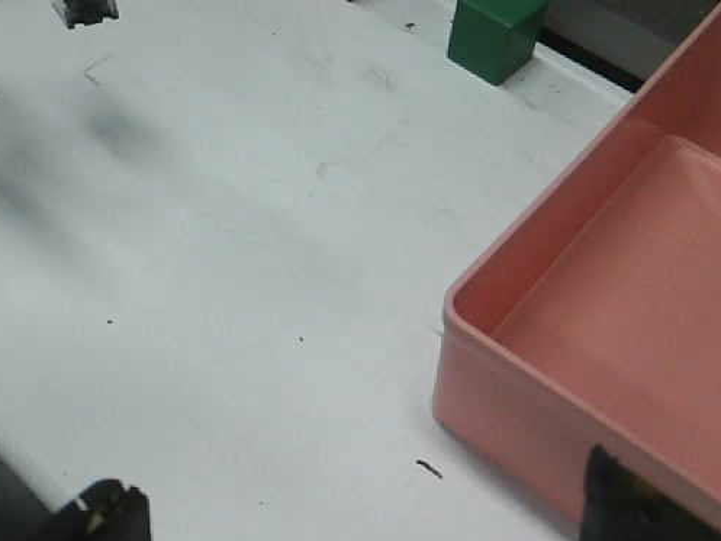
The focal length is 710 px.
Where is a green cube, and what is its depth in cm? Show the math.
Position in the image: (493, 32)
Opposite edges: (450, 42), (536, 42)
Span in pixels = 536 - 450 = 86 px
True span ≈ 6.3 cm
Depth = focal length × true span / span in pixels = 710 × 6.3 / 86 = 52.0 cm
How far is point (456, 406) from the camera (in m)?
0.352
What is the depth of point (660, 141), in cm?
50.3
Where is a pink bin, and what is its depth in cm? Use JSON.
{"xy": [636, 319], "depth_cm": 42.3}
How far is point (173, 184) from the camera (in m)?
0.461
